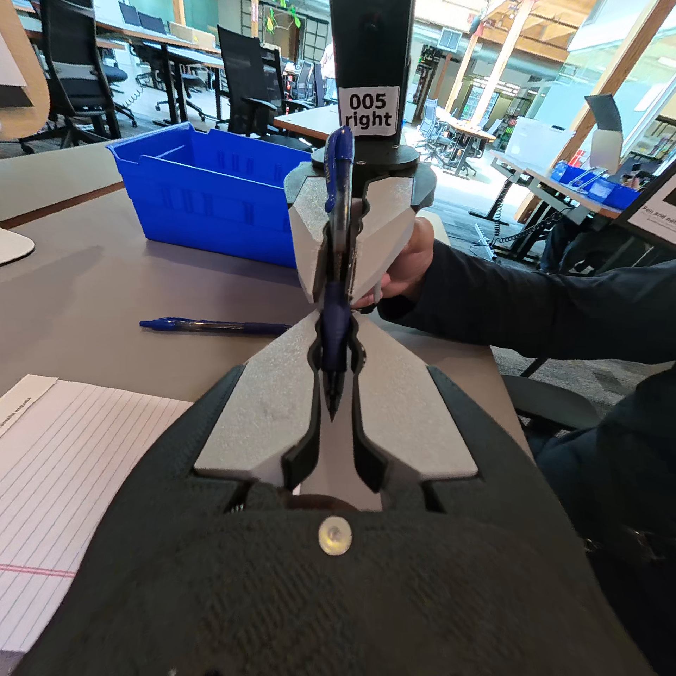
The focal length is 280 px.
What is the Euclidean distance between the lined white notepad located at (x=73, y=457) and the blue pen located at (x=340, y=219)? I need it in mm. ~212mm
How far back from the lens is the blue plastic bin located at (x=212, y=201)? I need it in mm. It's 323mm away.
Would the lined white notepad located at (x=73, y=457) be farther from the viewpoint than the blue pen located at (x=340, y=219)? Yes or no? yes
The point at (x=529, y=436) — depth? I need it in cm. I'd estimate 46.9cm.
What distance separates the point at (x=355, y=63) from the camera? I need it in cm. It's 16.8cm away.
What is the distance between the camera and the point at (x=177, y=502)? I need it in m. 0.058m or so.
